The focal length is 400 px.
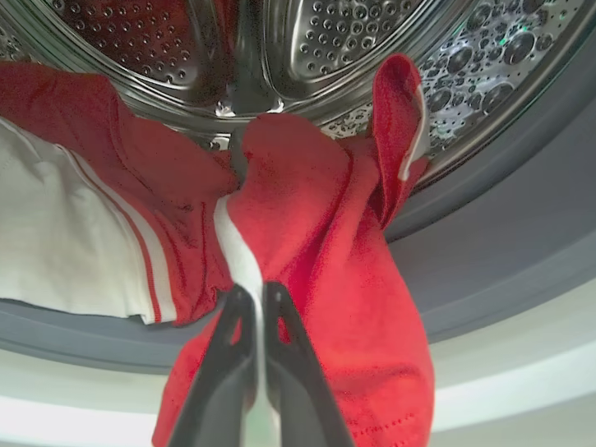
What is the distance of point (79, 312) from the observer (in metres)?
0.172

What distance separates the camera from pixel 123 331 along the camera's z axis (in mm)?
181

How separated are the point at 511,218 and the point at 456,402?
0.114 metres

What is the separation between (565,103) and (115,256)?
0.206 meters

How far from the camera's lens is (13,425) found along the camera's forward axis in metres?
0.199

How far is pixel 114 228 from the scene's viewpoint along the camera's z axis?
0.202 metres

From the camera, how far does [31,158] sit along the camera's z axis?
0.198 m

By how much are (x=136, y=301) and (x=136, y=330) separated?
0.014 meters

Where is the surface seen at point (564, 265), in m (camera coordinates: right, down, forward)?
(0.094, 0.015, 0.150)

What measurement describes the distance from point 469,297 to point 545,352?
0.221 feet

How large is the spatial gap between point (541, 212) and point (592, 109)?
4.0cm

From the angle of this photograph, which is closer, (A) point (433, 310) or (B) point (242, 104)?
(A) point (433, 310)

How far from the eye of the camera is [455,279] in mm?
174

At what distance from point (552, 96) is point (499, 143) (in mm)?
27

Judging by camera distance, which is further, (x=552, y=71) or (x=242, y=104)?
(x=242, y=104)

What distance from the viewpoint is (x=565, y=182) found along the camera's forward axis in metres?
0.157

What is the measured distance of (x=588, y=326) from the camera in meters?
0.190

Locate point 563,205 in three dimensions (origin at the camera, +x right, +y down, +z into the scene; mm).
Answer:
(95, -6, 154)

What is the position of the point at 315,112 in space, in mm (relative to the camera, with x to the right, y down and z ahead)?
(18, -122, 457)

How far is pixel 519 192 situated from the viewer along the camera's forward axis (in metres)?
0.174

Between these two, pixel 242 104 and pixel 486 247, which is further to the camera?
pixel 242 104
